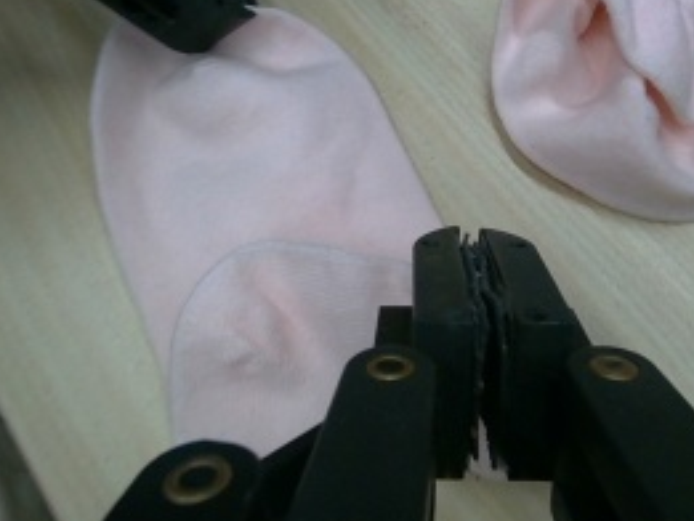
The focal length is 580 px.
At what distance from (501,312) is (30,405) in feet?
0.42

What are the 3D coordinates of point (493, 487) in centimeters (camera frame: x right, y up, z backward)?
(3.4, -5.2, -13.1)

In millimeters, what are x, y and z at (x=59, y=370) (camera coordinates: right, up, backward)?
(-71, -28, -156)

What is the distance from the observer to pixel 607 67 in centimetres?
13.9

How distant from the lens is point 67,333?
159 millimetres

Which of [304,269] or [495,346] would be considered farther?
[304,269]

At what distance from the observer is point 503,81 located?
0.15 m

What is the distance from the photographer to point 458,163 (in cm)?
15.3

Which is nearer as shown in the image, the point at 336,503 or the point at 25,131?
the point at 336,503

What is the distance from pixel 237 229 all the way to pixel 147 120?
0.05 metres

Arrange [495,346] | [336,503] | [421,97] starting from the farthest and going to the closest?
[421,97]
[495,346]
[336,503]

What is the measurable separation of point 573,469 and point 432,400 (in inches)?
0.85

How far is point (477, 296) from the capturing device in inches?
3.30

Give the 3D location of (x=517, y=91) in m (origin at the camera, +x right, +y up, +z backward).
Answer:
(0.046, 0.045, -0.149)

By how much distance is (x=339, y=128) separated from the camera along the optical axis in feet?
0.52

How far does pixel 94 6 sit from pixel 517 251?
0.528 feet

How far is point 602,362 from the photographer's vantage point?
0.223 ft

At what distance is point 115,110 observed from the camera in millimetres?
175

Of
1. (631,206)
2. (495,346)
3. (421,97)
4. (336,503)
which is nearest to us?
(336,503)

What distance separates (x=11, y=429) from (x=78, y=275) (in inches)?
1.59

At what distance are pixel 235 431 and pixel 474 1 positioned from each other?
0.441 ft

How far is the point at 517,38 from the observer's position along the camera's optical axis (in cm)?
14.9

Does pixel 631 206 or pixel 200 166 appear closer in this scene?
pixel 631 206
